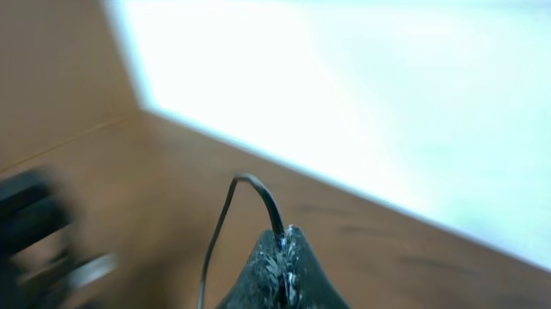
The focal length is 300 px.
I'd like the distance from the camera to the spot at 234,138. [metres]
0.750m, roughly.

How far into the scene is the spot at 69,86, counting from the camera (metres)?
It's 0.839m away.

Find the depth of the spot at 517,159. [metres]
Around 0.379m.

Please tell me the depth of the spot at 144,231 as seen from the camera. [metres]
0.574m or so.

What's the camera depth reading for the spot at 109,206 (metres)?
That's 0.643m.

Can you tell how far the spot at 209,184 is from the camera (metres)?
Its depth is about 0.677m.

